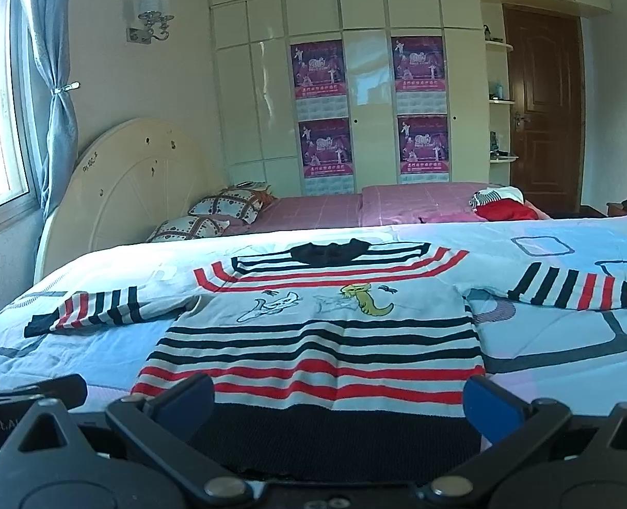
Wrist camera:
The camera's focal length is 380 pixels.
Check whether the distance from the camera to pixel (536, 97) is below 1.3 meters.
No
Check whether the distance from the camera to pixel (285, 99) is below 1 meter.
No
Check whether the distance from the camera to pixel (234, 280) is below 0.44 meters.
No
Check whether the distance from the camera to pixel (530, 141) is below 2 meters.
No
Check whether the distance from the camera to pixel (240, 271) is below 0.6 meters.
No
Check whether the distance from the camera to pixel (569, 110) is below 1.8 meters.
No
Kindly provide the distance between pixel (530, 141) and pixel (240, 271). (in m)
3.53 meters
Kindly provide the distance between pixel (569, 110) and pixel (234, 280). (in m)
3.86 meters
